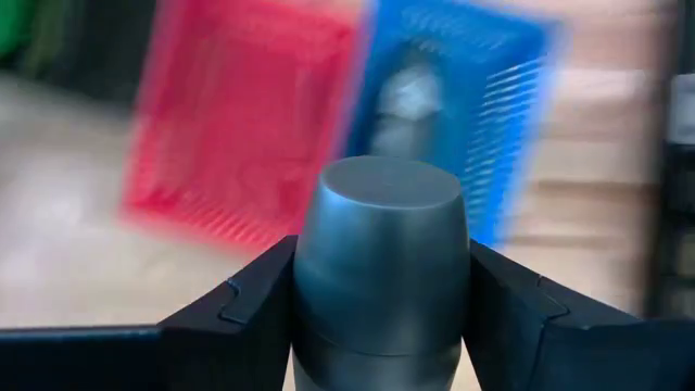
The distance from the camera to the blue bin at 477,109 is 250 millimeters.
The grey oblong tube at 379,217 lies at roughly 71 millimeters from the camera.
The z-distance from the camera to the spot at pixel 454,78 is 247 millimeters.
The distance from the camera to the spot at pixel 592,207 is 279 millimeters.
